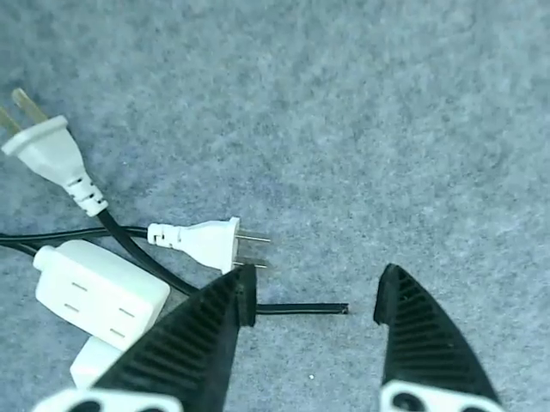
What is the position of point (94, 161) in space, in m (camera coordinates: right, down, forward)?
(-0.083, -0.020, 0.171)

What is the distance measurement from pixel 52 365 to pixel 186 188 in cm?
12.4

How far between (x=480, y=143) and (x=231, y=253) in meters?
0.118

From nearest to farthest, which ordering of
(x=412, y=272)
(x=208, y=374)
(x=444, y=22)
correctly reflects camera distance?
1. (x=208, y=374)
2. (x=444, y=22)
3. (x=412, y=272)

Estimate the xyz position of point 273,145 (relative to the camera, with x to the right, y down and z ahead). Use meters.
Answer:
(-0.005, -0.027, 0.168)

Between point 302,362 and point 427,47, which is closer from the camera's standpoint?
point 427,47

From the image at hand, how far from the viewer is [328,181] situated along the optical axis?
6.79 inches

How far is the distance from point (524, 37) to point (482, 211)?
0.073 metres

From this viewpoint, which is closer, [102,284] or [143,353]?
[143,353]

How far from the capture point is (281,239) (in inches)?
7.16

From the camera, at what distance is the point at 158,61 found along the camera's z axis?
15.8 cm

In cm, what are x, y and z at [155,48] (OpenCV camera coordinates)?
(-5.2, -6.4, 15.7)

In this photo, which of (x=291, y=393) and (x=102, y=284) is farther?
(x=291, y=393)

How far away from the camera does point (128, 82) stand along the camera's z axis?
0.161m

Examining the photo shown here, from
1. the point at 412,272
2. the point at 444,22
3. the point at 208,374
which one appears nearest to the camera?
the point at 208,374

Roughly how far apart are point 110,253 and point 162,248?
0.022 m

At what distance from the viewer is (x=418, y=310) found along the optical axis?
0.105 m

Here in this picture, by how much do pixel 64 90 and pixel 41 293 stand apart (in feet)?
0.287

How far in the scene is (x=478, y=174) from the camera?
0.171 m

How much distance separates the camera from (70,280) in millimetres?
167

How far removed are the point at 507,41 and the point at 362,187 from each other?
8.1 centimetres

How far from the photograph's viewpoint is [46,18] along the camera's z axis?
154mm

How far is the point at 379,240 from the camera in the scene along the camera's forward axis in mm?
181
